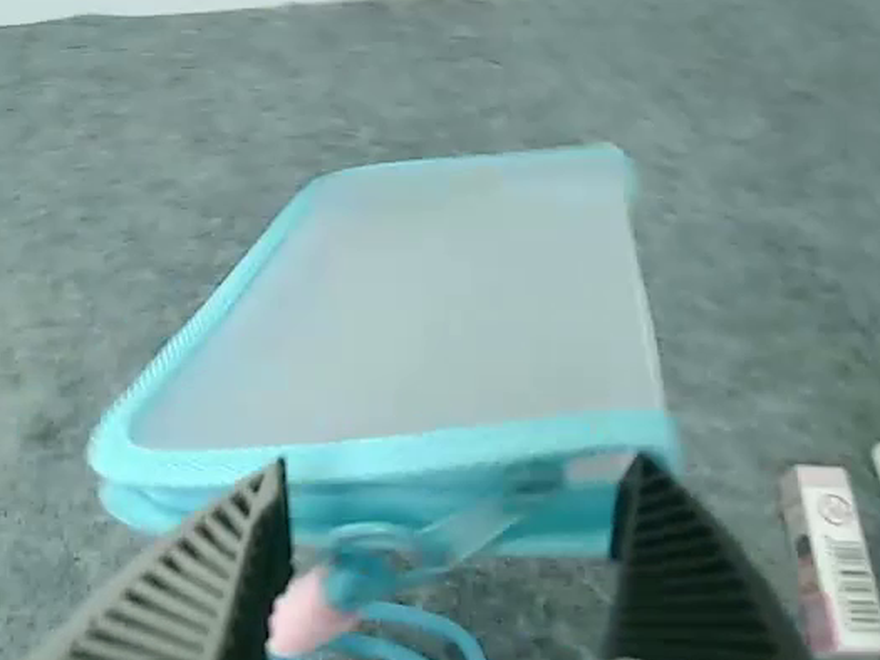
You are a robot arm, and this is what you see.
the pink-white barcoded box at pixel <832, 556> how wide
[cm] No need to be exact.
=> 2 cm.
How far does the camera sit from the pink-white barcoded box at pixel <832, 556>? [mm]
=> 233 mm.
